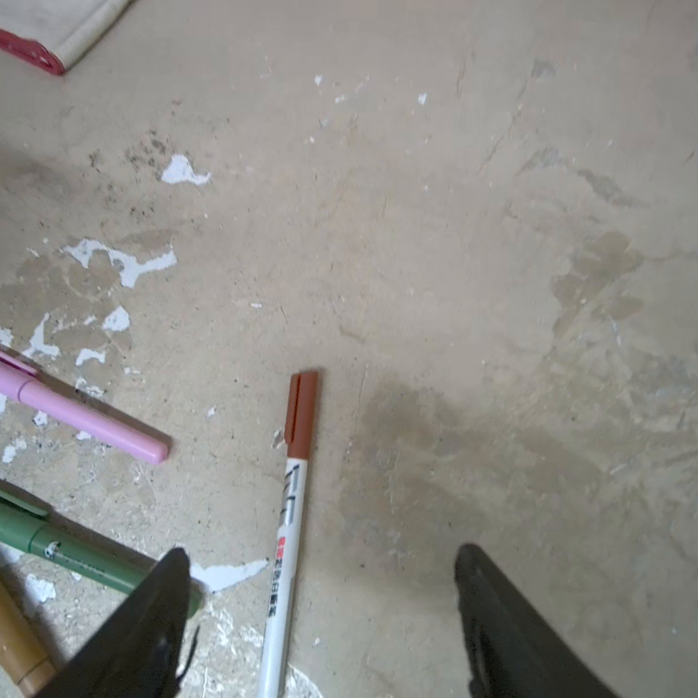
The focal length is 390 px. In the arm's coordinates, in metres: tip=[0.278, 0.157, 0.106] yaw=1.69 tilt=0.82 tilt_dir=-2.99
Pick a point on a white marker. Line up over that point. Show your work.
White marker: pixel (289, 544)
Where the gripper would land: (327, 539)
Error right in the image ≈ -0.017 m
Error up in the image ≈ -0.002 m
Image right, in the arm's axes = (cos(yaw), sin(yaw)) = (cos(1.69), sin(1.69)) = (-0.119, 0.993)
Image up, in the arm's axes = (-sin(yaw), cos(yaw)) = (-0.993, -0.119)
Move = error right · image right + error up · image up = -0.017 · (-0.119, 0.993) + (-0.002) · (-0.993, -0.119) = (0.004, -0.017) m
New position = tip + move = (0.278, 0.157) + (0.004, -0.017) = (0.282, 0.140) m
Length of the move = √(0.004² + (-0.017)²) = 0.017 m
Already lined up (within 0.02 m)? 0.017 < 0.02, so yes
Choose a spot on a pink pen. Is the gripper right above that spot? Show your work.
Pink pen: pixel (53, 399)
Where the gripper would land: (327, 539)
Error right in the image ≈ -0.138 m
Error up in the image ≈ 0.059 m
Image right, in the arm's axes = (cos(yaw), sin(yaw)) = (cos(1.69), sin(1.69)) = (-0.119, 0.993)
Image up, in the arm's axes = (-sin(yaw), cos(yaw)) = (-0.993, -0.119)
Move = error right · image right + error up · image up = -0.138 · (-0.119, 0.993) + 0.059 · (-0.993, -0.119) = (-0.042, -0.144) m
New position = tip + move = (0.278, 0.157) + (-0.042, -0.144) = (0.236, 0.013) m
Length of the move = √((-0.042)² + (-0.144)²) = 0.150 m
Lined up (within 0.02 m)? 0.150 ≥ 0.02, so no
